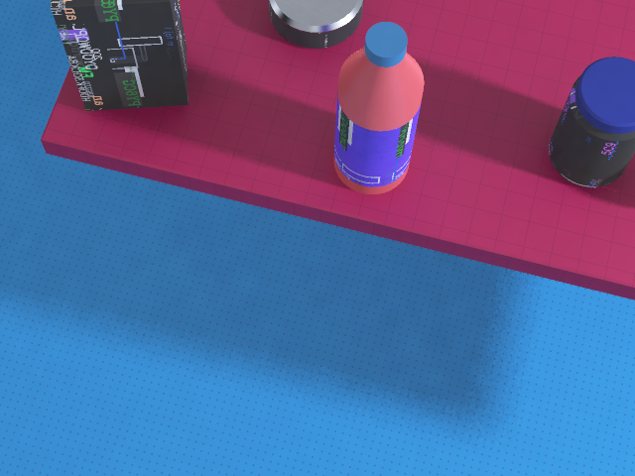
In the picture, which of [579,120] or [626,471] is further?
[626,471]

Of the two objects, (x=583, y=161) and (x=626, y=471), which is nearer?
(x=583, y=161)

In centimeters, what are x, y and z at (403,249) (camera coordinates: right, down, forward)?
(12.3, 1.6, 168.8)

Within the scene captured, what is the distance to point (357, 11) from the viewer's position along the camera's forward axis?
3.391 ft

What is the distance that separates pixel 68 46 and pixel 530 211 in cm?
40.4

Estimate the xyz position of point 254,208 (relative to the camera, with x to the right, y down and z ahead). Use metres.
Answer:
(-0.092, -0.043, 1.710)

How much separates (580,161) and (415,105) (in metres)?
0.17

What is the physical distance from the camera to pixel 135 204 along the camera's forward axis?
1710mm

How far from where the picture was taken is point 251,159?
101.1 cm

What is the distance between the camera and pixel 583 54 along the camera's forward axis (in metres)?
1.06

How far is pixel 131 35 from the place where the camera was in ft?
3.02

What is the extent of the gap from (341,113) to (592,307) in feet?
2.82

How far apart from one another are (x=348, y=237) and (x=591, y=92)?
807mm

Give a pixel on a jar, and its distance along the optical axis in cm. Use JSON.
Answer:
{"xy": [596, 125], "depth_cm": 91.3}

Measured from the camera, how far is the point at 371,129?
89.3cm

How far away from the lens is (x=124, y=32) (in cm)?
91.7

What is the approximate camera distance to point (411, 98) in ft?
2.87

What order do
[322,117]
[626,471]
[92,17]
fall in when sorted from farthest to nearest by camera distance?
[626,471] → [322,117] → [92,17]
